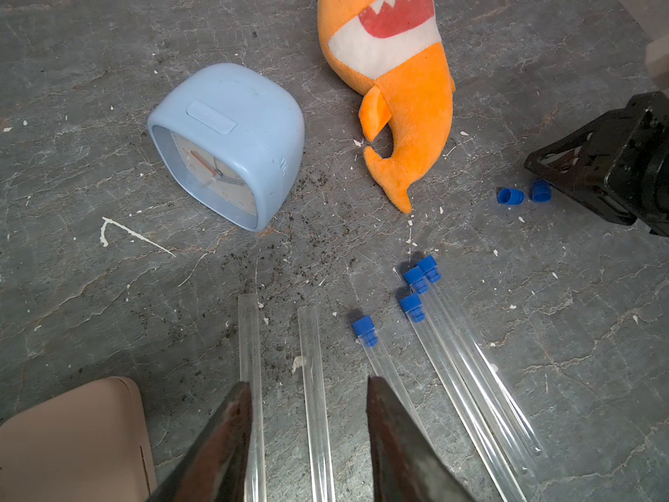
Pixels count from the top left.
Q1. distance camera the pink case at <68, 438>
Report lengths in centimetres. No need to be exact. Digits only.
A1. 15

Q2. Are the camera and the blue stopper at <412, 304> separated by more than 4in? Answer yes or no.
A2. Yes

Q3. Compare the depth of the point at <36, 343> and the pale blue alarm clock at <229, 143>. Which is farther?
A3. point at <36, 343>

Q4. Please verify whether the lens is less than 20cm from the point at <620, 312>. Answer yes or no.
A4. No

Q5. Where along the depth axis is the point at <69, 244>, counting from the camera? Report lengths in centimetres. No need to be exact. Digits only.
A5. 21

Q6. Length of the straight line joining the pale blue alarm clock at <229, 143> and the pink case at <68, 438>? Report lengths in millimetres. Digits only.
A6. 183

